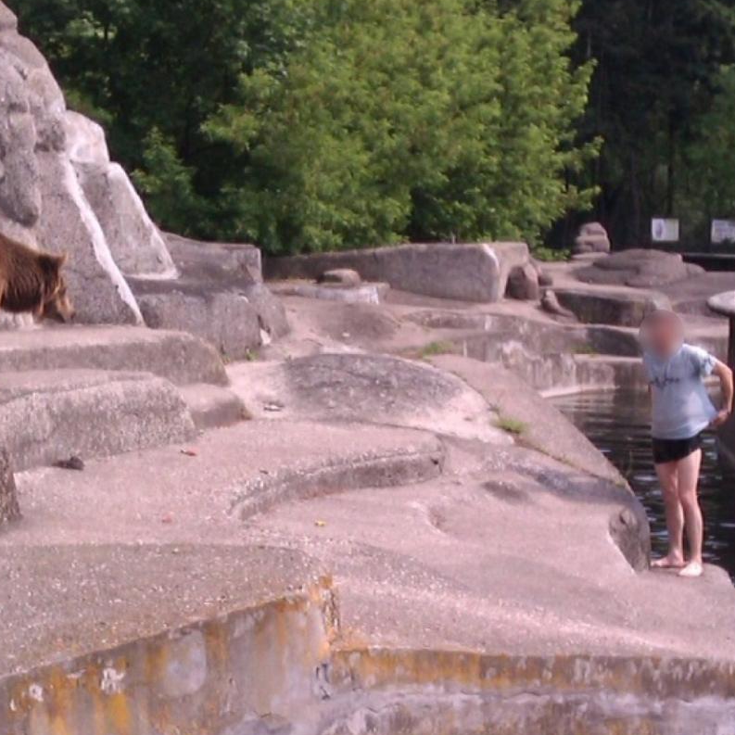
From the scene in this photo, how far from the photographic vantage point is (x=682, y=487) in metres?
8.96

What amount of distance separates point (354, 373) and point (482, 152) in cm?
1376

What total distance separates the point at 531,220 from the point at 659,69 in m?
17.6

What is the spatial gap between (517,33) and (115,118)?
10.8 metres

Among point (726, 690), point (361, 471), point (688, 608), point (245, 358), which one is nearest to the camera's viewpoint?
point (726, 690)

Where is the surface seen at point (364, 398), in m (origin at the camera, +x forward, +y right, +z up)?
(11.36, -0.02, -0.21)

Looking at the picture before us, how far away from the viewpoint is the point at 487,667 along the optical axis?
5.55 m

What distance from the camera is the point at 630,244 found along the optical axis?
46553 millimetres

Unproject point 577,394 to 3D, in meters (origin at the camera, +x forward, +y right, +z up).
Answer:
(21.90, 2.80, -0.36)

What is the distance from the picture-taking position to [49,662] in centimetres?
434

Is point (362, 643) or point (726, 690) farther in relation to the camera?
point (726, 690)

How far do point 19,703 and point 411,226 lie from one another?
2118 cm

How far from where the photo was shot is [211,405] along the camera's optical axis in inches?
396

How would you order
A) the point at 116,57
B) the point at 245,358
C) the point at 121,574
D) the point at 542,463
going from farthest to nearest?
the point at 116,57, the point at 245,358, the point at 542,463, the point at 121,574

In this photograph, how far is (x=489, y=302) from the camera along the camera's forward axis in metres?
23.2

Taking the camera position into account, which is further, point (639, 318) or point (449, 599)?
point (639, 318)

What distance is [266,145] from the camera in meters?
19.7

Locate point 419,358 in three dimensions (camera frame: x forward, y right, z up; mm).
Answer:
(14790, 467, 82)

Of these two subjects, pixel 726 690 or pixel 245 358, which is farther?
pixel 245 358

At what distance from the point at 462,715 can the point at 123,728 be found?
1.37 meters

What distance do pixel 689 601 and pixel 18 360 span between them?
13.3ft

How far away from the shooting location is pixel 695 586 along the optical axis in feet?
26.4

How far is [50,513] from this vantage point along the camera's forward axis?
708 cm
